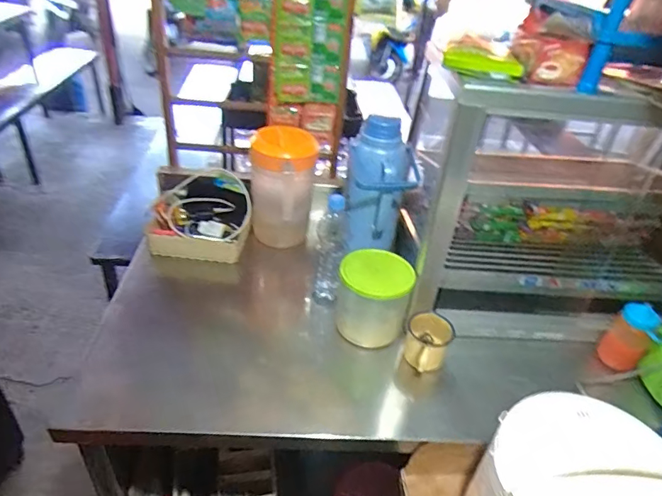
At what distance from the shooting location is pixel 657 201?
0.850m

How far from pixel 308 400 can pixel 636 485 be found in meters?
0.843

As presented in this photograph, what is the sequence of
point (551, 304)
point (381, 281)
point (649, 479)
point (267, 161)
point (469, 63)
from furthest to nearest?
point (267, 161)
point (551, 304)
point (381, 281)
point (469, 63)
point (649, 479)

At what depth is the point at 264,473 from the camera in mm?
1162

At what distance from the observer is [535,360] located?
99.9cm

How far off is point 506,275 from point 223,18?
867mm

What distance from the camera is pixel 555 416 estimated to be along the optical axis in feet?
2.106

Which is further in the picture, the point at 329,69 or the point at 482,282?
the point at 329,69

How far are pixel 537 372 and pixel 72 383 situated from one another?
5.413 ft

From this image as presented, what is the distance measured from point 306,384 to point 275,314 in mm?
212

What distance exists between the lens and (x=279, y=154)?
104.2 cm

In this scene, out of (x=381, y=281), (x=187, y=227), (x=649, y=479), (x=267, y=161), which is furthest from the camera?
(x=187, y=227)

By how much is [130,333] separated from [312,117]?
69.4 cm

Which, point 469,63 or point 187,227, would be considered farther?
point 187,227

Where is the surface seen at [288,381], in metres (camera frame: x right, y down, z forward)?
(-0.119, 0.374, 1.334)

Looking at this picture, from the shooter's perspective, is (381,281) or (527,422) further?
(381,281)

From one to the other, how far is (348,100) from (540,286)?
64.1cm

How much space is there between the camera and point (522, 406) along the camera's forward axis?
66.8cm

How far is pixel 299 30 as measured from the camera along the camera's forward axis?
1065 millimetres

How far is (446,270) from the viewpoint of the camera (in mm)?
935

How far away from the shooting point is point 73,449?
165.7 centimetres

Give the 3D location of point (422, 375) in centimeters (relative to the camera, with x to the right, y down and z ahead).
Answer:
(17.5, 24.3, 90.6)

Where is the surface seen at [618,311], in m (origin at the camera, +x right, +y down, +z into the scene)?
(0.581, 0.129, 0.957)
